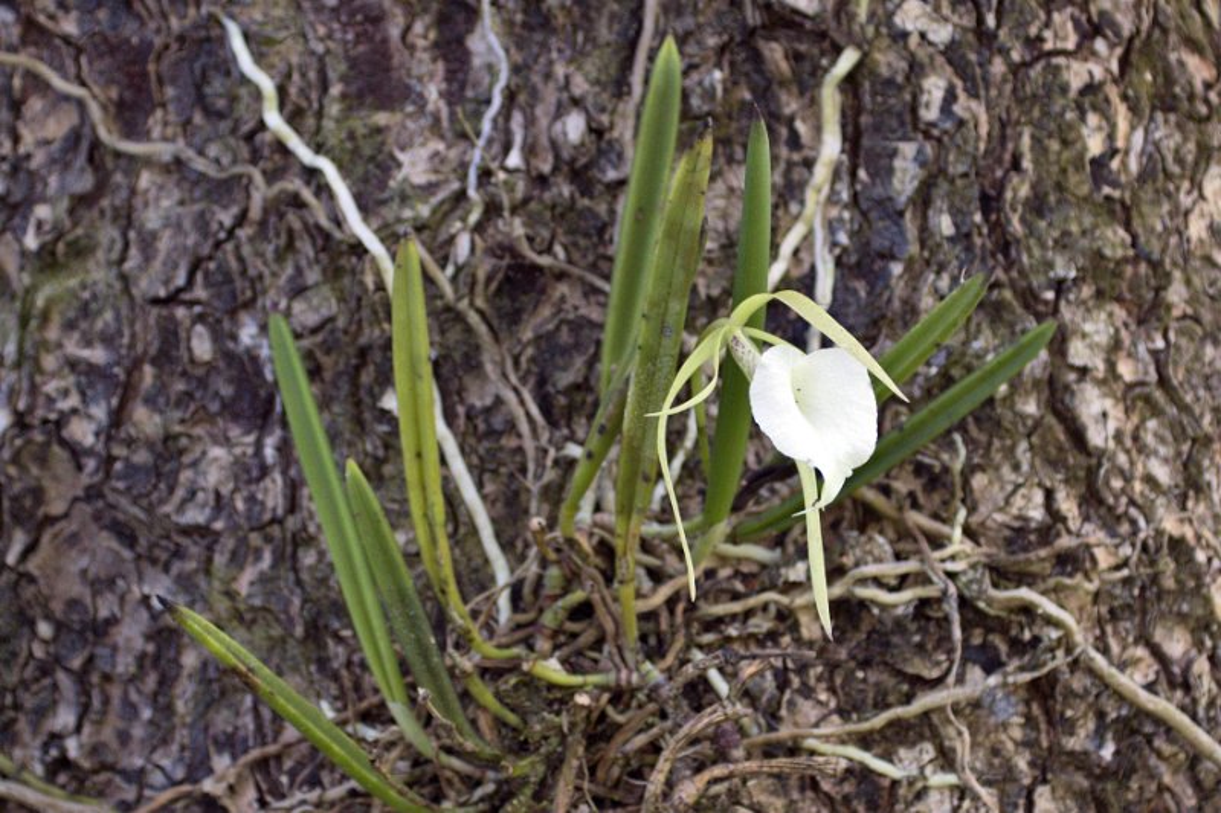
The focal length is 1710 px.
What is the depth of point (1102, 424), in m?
0.530
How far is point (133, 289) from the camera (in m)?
0.540
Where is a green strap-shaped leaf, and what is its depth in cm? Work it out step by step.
Location: (657, 363)
Opposite edges: (624, 638), (707, 134)
Apparent span = √((707 − 624)² + (638 − 134)²) = 511 px
Real span ≈ 12.7 cm
Distance = focal length × real span / apparent span = 1710 × 12.7 / 511 = 42.5 cm
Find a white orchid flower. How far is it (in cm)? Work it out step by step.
Location: (792, 411)
Opposite edges: (771, 295), (829, 633)
Apparent span = √((829 − 771)² + (633 − 295)²) = 343 px
Real span ≈ 7.7 cm
Distance = focal length × real span / apparent span = 1710 × 7.7 / 343 = 38.4 cm
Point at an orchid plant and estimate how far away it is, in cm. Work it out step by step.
Location: (628, 420)
Opposite edges: (261, 694), (982, 279)
Apparent span = √((982 − 261)² + (694 − 279)²) = 832 px
Real span ≈ 23.0 cm
Distance = focal length × real span / apparent span = 1710 × 23.0 / 832 = 47.3 cm
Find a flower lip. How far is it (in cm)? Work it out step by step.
Location: (817, 411)
Opposite edges: (776, 347), (853, 467)
Apparent span = √((853 − 776)² + (467 − 347)²) = 143 px
Real span ≈ 3.2 cm
Distance = focal length × real span / apparent span = 1710 × 3.2 / 143 = 38.3 cm
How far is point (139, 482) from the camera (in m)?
0.535
